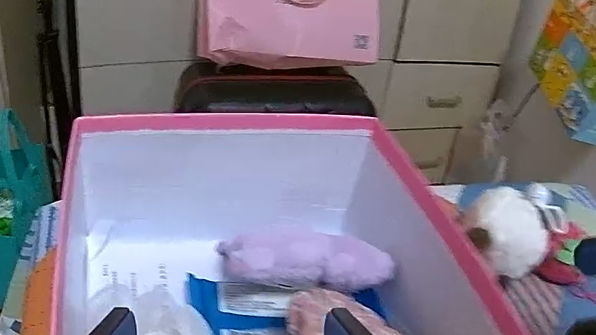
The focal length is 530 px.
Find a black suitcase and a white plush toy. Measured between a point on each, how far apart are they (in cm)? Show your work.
Black suitcase: at (276, 99), depth ≈ 91.3 cm
White plush toy: at (511, 230), depth ≈ 35.7 cm
Offset in the image plane ≈ 23.2 cm
Depth offset = 91.3 − 35.7 = 55.6 cm
Total distance = √(offset in the image plane² + depth offset²) = √(23.2² + 55.6²) = 60.2 cm
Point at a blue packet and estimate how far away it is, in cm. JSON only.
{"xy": [255, 322], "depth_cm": 31.6}
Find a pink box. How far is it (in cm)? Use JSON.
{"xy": [219, 123], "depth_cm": 34.2}
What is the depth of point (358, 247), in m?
0.330
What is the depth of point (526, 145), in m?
1.186
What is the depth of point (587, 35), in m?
0.812
